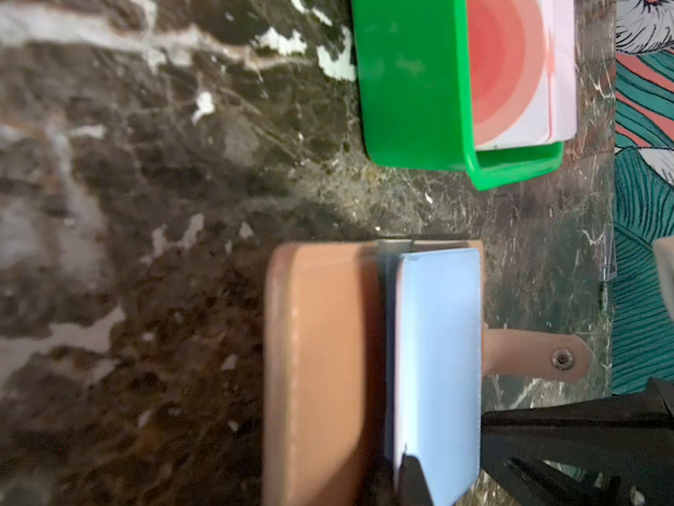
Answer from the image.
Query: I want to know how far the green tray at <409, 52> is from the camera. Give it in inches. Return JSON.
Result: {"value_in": 4.1}
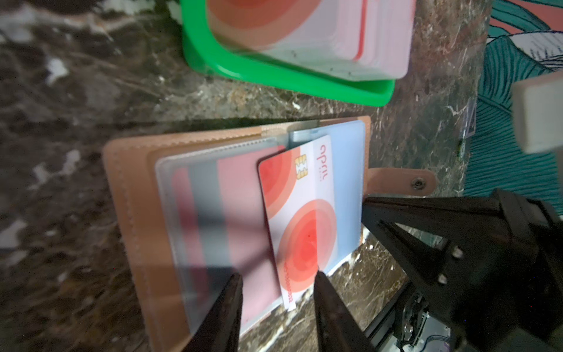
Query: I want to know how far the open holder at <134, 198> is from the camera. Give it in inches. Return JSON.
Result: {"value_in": 2.6}
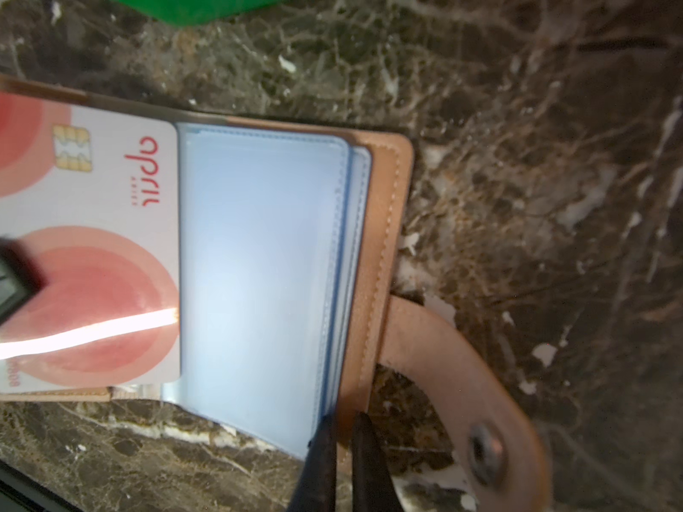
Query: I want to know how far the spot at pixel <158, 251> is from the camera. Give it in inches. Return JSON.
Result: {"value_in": 3.6}
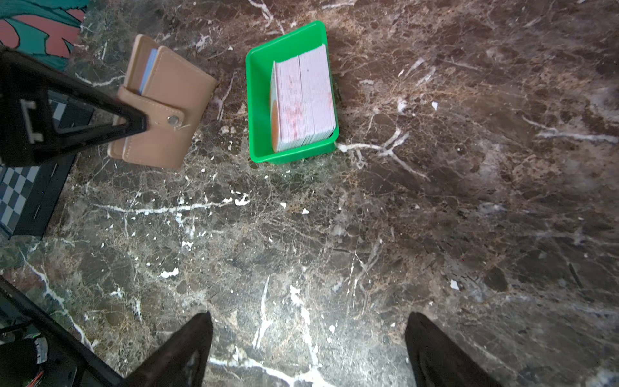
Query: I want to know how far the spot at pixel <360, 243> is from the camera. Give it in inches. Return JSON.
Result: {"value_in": 8.6}
